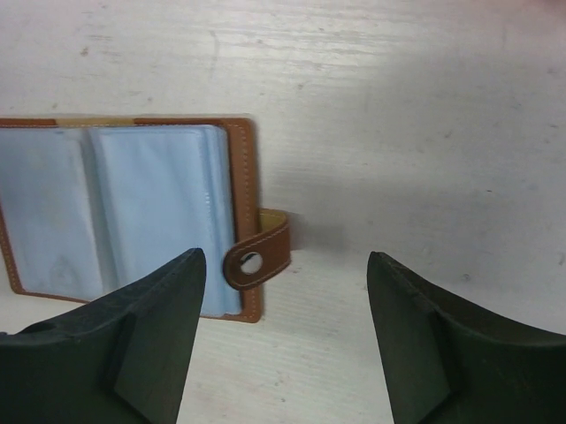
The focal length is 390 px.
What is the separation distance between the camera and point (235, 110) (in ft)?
0.565

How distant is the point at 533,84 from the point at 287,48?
9.6 centimetres

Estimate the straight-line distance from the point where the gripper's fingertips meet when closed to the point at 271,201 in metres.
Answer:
0.040

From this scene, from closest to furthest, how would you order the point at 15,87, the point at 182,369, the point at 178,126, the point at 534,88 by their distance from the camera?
1. the point at 182,369
2. the point at 534,88
3. the point at 178,126
4. the point at 15,87

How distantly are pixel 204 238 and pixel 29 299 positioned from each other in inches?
5.54

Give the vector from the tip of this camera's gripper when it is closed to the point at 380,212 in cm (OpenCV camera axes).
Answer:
(4.3, -1.8, 2.1)

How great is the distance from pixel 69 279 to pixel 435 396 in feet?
0.675

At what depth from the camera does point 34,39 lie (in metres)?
0.185

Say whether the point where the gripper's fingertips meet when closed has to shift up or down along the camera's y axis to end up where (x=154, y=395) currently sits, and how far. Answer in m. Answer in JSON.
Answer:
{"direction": "down", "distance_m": 0.027}

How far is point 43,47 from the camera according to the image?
186 millimetres

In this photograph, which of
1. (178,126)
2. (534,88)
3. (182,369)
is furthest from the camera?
(178,126)

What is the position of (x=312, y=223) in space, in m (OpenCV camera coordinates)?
(0.014, 0.005, 0.180)

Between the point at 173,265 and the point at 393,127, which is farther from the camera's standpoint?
the point at 393,127

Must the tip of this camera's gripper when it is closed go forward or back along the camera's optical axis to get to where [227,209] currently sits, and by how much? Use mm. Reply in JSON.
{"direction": "forward", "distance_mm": 29}

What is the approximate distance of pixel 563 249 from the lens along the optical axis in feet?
0.511

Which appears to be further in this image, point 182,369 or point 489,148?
point 489,148

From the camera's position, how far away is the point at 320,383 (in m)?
0.208

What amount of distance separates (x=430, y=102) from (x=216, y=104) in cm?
9.2

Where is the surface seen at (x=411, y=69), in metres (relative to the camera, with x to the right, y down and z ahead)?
(0.051, -0.056, 0.149)

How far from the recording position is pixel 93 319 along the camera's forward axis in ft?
0.265

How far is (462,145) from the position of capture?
0.503 ft

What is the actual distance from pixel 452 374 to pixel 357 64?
0.401 feet

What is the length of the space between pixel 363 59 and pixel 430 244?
0.276 ft

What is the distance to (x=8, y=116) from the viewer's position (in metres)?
0.203

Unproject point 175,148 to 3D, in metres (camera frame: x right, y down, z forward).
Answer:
(-0.048, -0.029, 0.174)

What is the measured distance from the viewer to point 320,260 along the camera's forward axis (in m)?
0.185

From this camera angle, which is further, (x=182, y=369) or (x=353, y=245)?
(x=353, y=245)
